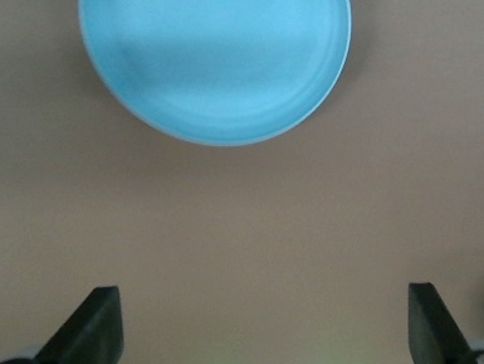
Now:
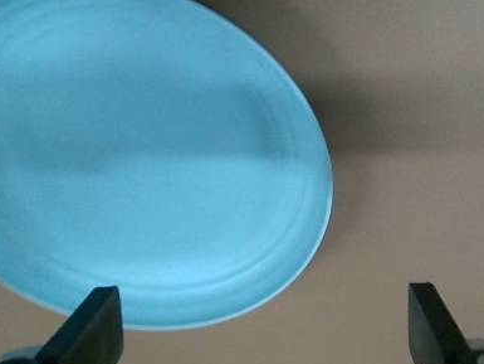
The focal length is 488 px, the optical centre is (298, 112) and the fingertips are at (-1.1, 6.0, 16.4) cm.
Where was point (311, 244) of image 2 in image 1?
[334, 73]
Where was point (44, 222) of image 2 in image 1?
[156, 69]
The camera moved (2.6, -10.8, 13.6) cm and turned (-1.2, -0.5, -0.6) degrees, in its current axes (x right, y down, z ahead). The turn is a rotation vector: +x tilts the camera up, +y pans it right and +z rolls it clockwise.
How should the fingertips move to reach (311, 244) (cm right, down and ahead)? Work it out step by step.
In image 1: (334, 73)
Lens distortion: small
Without the rotation = (334, 73) rotated by (1.2, 0.5, 0.6) degrees = (339, 63)
Shift in y = 63 - 244 = -181 px
Pixels from centre = 63 - 112 = -49 px
Depth = (focal length × move down - pixels from centre × move ahead) / shift = (488 × (-10.8) - (-49) × 13.6) / (-181) = (-5270.4 - (-666.4)) / (-181) = -4604 / (-181) = 25.4 cm
Right of the camera = (x - centre x) × depth / focal length = (311 - 298) × 25.4 / 488 = 0.7 cm
Down from the camera = (y - centre y) × depth / focal length = (244 - 112) × 25.4 / 488 = 6.9 cm
From the fingertips = (right, down, depth) - fingertips = (0.7, 6.9, 25.4) - (-1.1, 6.0, 16.4) = (1.8, 0.9, 9.0) cm
Is that point where the fingertips would close? no
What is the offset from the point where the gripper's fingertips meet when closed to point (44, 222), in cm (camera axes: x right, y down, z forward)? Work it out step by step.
In image 1: (156, 69)
Lens distortion: small
Without the rotation = (156, 69) rotated by (1.2, 0.5, 0.6) degrees = (161, 57)
Shift in y = 57 - 222 = -165 px
Pixels from centre = 57 - 112 = -55 px
Depth = (focal length × move down - pixels from centre × move ahead) / shift = (488 × (-10.8) - (-55) × 13.6) / (-165) = (-5270.4 - (-748)) / (-165) = -4522.4 / (-165) = 27.4 cm
Right of the camera = (x - centre x) × depth / focal length = (44 - 298) × 27.4 / 488 = -14.3 cm
Down from the camera = (y - centre y) × depth / focal length = (222 - 112) × 27.4 / 488 = 6.2 cm
From the fingertips = (right, down, depth) - fingertips = (-14.3, 6.2, 27.4) - (-1.1, 6.0, 16.4) = (-13.2, 0.2, 11.0) cm
Is that point where the fingertips would close? no
